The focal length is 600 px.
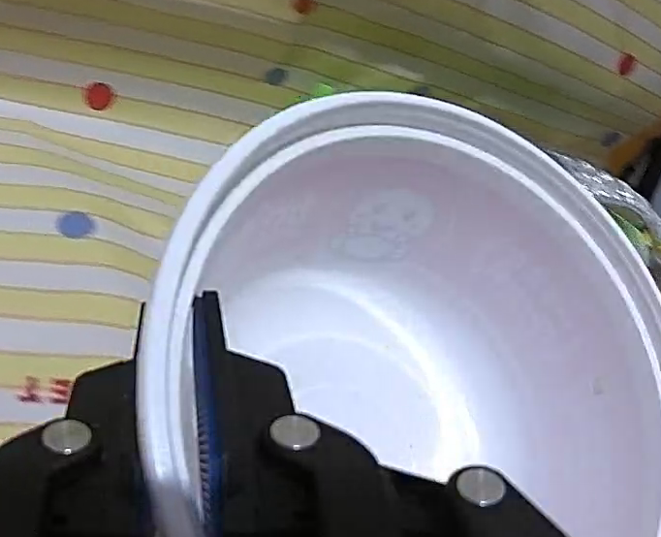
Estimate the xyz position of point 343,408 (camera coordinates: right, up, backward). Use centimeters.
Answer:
(0.5, -4.3, -18.2)

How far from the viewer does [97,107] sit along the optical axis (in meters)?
0.276

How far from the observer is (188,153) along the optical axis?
295 millimetres

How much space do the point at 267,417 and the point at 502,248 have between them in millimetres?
109

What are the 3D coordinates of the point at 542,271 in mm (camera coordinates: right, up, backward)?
(65, -3, -174)

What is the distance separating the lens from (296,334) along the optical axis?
0.593 feet

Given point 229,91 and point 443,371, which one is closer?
point 443,371

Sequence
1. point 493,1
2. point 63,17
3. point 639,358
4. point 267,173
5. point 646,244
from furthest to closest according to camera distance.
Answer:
point 646,244, point 493,1, point 63,17, point 639,358, point 267,173

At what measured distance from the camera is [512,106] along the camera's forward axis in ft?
1.098

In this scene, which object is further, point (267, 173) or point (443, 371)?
point (443, 371)

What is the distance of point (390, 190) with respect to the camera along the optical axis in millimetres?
165

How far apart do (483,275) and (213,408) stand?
11.3cm

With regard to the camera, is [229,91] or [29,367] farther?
[229,91]

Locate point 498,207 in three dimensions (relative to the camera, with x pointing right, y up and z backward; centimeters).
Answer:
(4.9, 1.6, -16.8)

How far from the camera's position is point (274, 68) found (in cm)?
28.2

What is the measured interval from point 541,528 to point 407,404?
0.121 meters

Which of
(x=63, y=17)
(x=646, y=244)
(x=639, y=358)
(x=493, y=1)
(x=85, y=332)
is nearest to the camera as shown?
(x=639, y=358)

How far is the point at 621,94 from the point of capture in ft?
1.130

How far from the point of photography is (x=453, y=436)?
0.184 meters

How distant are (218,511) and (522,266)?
0.421 ft

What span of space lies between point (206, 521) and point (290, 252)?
9.7 centimetres

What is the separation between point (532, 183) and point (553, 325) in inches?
1.72

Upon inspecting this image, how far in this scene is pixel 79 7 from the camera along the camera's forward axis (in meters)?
0.231
